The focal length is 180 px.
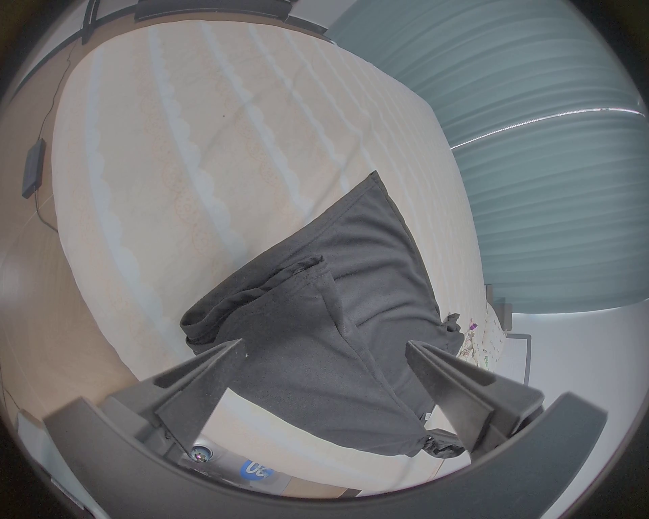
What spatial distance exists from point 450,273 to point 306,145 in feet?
1.684

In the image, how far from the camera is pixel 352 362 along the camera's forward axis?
0.608ft

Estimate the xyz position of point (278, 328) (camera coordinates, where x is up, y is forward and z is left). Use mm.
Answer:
(-58, 140, 37)

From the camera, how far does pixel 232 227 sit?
131mm

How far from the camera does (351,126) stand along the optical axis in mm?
237

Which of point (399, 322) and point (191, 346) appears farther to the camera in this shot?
point (399, 322)

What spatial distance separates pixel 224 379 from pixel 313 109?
11.53 inches

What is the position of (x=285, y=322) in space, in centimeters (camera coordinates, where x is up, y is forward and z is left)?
(-5.4, 14.4, 3.3)

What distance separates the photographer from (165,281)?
0.321ft

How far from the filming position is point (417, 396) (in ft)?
0.977

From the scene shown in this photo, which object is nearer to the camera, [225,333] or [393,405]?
[225,333]

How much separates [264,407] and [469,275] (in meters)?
0.910

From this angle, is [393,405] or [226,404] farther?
[393,405]

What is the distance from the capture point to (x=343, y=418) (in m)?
0.170

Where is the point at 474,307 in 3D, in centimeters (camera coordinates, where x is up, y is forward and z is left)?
(-25.3, 72.5, -78.5)

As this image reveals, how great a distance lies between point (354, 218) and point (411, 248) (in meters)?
0.140

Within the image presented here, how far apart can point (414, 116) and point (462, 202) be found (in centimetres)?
51.9

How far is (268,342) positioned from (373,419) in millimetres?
216

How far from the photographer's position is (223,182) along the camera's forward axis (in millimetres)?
127

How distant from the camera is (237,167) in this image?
0.441 feet

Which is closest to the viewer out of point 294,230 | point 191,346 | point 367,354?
point 191,346

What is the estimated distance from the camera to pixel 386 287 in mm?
236

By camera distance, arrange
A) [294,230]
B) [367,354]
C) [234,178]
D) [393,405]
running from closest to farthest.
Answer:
[234,178] < [294,230] < [367,354] < [393,405]
